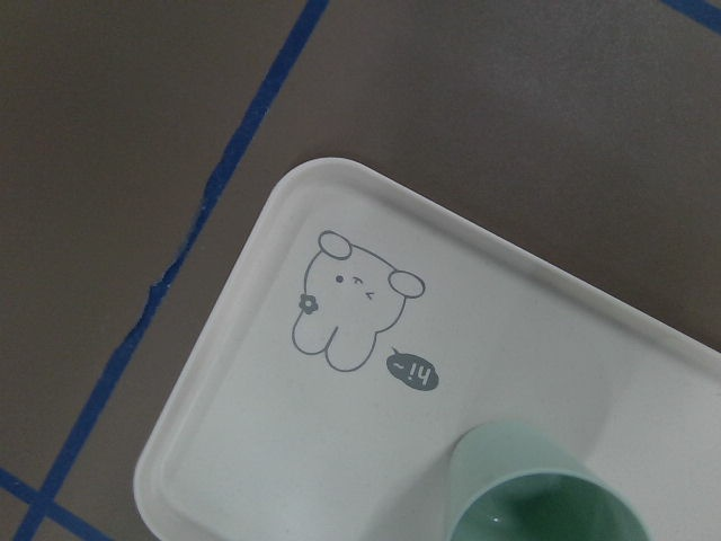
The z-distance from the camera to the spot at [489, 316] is 259 mm.
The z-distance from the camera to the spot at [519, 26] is 253 mm.
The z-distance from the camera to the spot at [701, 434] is 255 mm.
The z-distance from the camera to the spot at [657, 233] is 254 mm.
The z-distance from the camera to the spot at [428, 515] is 269 mm.
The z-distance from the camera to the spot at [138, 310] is 278 mm.
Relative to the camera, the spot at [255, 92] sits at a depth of 265 mm.
